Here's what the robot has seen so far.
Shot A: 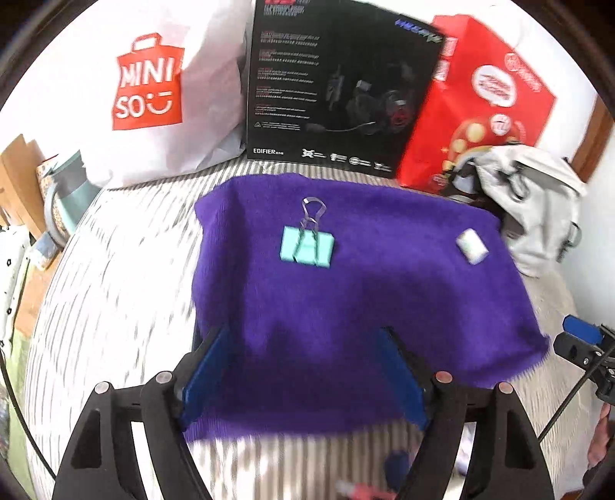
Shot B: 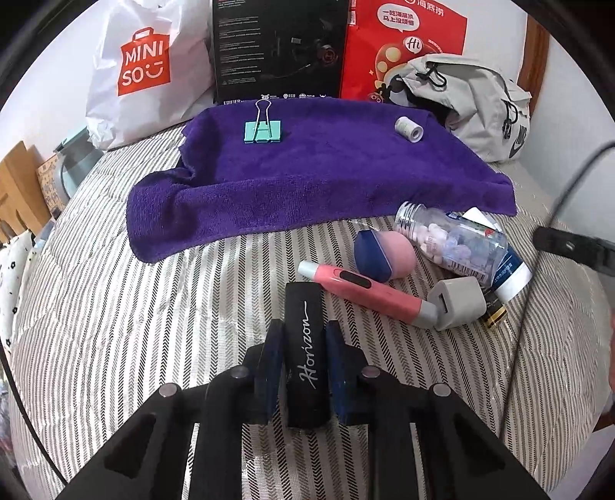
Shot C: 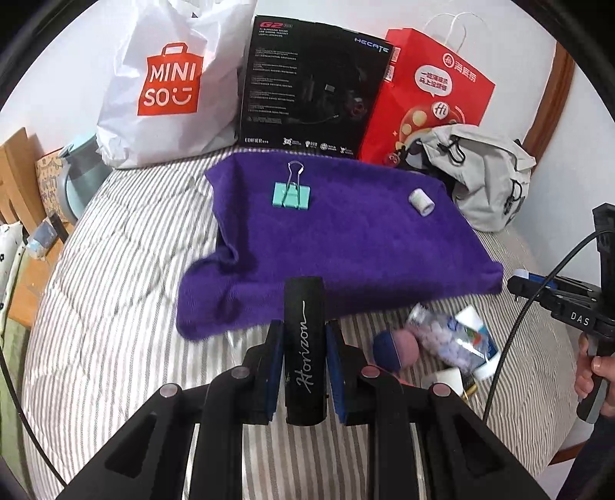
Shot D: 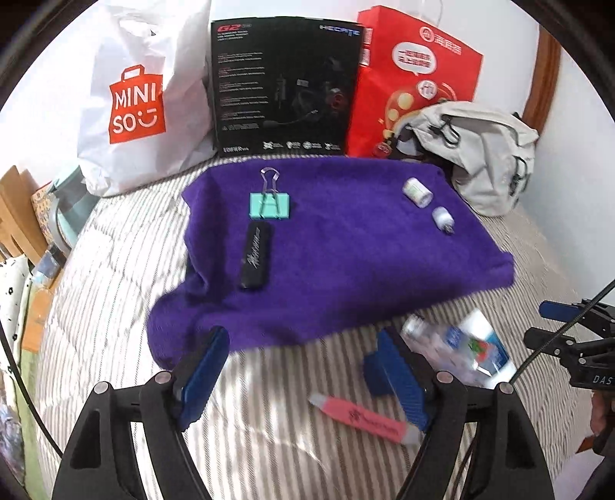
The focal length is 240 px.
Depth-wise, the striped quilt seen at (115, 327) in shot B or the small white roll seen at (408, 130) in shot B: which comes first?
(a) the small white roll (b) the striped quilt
b

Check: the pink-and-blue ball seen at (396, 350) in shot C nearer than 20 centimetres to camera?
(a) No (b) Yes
b

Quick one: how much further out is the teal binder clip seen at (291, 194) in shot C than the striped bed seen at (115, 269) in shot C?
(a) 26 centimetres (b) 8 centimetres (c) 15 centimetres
b

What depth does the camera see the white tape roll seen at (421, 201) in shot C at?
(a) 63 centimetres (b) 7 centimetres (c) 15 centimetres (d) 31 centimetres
d

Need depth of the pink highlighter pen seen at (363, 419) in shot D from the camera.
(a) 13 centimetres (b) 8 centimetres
a

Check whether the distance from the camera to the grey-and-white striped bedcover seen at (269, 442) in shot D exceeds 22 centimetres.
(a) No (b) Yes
a

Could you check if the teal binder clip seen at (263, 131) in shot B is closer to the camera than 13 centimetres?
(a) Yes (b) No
b

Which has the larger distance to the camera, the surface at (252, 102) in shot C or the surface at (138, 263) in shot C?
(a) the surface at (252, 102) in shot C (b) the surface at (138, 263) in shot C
a

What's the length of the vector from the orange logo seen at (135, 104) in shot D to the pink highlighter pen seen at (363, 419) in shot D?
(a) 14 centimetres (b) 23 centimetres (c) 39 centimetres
c

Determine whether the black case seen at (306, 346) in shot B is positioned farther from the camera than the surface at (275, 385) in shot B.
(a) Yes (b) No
a

